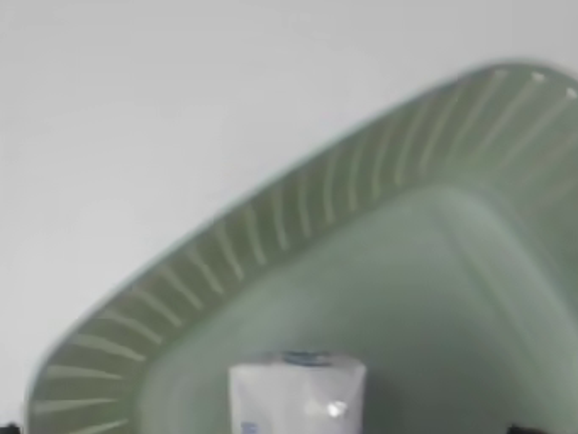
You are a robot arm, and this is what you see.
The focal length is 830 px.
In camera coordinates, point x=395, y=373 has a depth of 12.9 inches.
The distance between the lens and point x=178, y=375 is 12.7 inches.
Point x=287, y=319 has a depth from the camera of 12.9 inches.
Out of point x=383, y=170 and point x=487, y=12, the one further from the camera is point x=487, y=12.
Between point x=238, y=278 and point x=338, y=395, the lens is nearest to point x=338, y=395.
